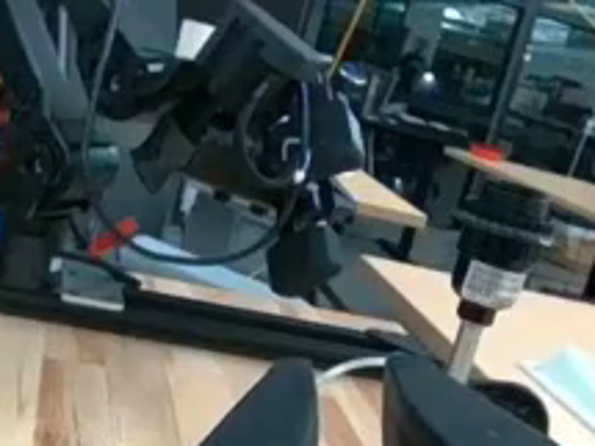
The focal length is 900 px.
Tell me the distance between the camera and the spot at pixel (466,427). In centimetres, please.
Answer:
It's 8 cm away.
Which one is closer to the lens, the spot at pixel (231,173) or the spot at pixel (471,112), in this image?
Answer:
The spot at pixel (231,173) is nearer the lens.
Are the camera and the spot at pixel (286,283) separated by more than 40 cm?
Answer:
Yes
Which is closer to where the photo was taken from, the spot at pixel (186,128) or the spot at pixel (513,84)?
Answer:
The spot at pixel (186,128) sits closer.
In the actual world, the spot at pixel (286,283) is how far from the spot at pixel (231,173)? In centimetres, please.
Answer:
Around 10 cm.
